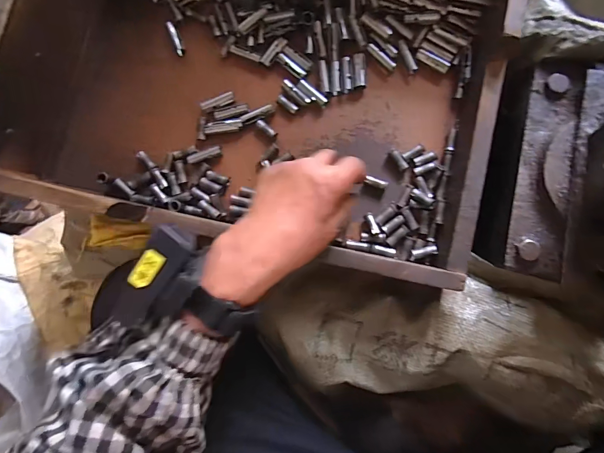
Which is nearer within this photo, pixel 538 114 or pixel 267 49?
pixel 538 114

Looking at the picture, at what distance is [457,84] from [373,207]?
0.162m

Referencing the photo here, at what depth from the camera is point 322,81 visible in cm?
38.0

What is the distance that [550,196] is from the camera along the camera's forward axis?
0.318m

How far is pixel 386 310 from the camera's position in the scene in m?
0.374

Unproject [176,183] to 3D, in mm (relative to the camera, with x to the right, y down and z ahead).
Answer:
(-135, -48, 395)

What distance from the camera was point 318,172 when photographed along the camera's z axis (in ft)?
0.901

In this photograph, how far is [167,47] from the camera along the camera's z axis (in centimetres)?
40.2

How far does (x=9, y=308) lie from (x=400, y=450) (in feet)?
2.015

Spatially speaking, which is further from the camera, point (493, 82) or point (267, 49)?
point (267, 49)

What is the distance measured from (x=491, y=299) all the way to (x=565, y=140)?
16.7cm

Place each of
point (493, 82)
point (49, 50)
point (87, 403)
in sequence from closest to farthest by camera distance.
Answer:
point (87, 403)
point (493, 82)
point (49, 50)

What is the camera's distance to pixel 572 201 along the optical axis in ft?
1.005

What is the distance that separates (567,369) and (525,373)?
0.037m

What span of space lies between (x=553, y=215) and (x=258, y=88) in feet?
1.072

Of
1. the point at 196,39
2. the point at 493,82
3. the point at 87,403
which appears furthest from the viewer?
the point at 196,39

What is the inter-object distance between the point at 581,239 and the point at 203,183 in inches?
14.58

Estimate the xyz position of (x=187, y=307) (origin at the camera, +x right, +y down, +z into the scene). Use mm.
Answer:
(-80, 56, 263)

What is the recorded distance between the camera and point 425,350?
0.360m

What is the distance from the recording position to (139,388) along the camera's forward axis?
0.251 m

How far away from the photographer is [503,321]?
0.345 meters

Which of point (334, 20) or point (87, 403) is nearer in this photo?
point (87, 403)

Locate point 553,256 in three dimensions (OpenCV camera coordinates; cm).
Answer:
(23.5, 2.8, 32.3)
